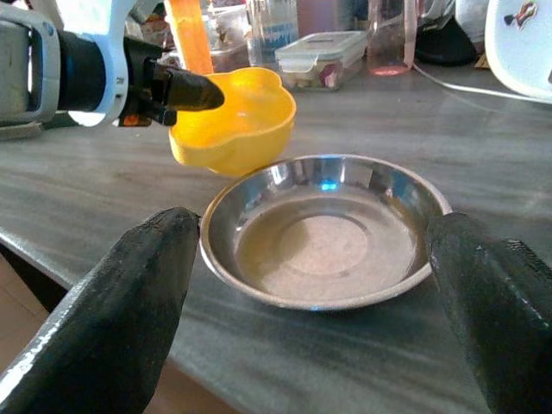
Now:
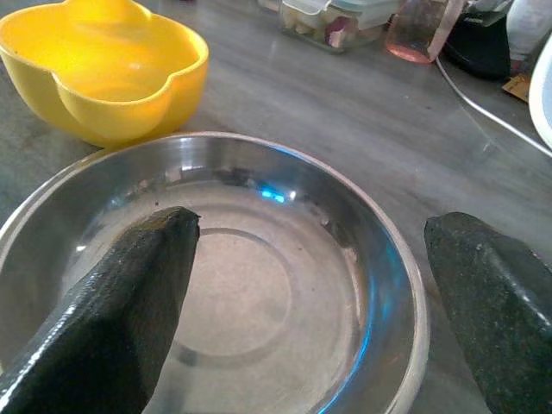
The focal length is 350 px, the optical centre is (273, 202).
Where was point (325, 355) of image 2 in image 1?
[398, 256]
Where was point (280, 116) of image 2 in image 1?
[313, 144]
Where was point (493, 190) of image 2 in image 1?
[487, 137]
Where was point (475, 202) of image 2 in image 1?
[475, 149]
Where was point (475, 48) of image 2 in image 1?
[440, 46]
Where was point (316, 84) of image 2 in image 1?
[328, 116]
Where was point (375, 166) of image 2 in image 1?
[392, 151]
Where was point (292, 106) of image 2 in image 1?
[318, 135]
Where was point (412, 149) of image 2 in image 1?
[416, 132]
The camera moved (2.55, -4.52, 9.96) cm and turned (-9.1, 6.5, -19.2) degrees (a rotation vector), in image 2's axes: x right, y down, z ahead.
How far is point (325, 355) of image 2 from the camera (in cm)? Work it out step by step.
Same point in image 1: (398, 256)
Lens distortion: small
Corrected for the turn = (398, 256) rotated by (9.1, -6.5, 19.2) degrees = (339, 230)
Parallax in y = 230 - 355 = -125 px
Pixels from centre = 230 - 202 = 28 px
Depth = (focal length * move down - pixels from centre * move ahead) / parallax = (350 * (-4.52) - 28 * 9.96) / (-125) = (-1582 - 278.88) / (-125) = -1860.88 / (-125) = 14.9 cm
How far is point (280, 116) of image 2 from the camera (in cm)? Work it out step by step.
Same point in image 1: (313, 144)
Lens distortion: small
Corrected for the turn = (313, 144) rotated by (9.1, -6.5, 19.2) degrees = (301, 97)
Parallax in x = 301 - 280 = 21 px
Pixels from centre = 301 - 273 = 28 px
Depth = (focal length * move right - pixels from centre * move ahead) / parallax = (350 * 2.55 - 28 * 9.96) / 21 = (892.5 - 278.88) / 21 = 613.62 / 21 = 29.2 cm
